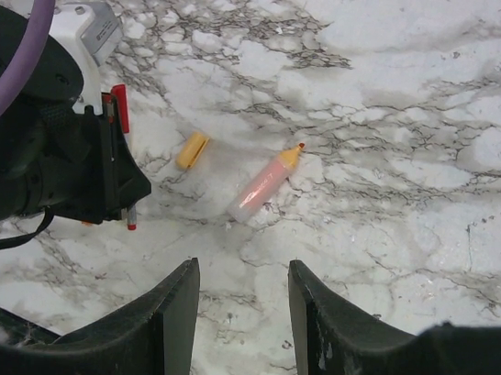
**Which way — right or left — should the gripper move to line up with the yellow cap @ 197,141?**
left

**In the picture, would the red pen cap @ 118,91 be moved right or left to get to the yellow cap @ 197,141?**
right

